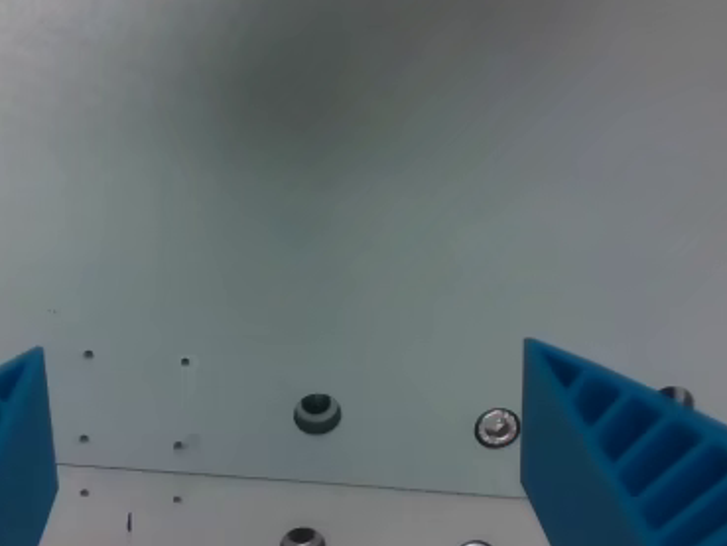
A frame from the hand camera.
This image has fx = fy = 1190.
1. Judging from the image, how far is the grey panel @ (268, 158) from pixel (674, 190)? Report lengths in mm.
162 millimeters
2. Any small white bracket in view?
no
